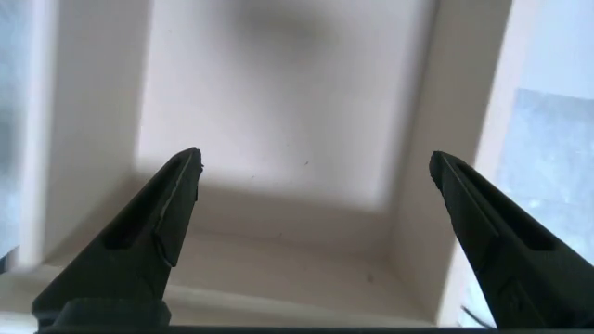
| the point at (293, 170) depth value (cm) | 36 |
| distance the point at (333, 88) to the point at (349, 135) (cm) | 6 |
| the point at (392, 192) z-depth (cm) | 36 |
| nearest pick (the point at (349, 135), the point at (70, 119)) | point at (70, 119) |
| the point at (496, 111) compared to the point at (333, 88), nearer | point at (496, 111) |
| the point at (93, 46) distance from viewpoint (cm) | 27 |
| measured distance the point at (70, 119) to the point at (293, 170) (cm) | 22 |
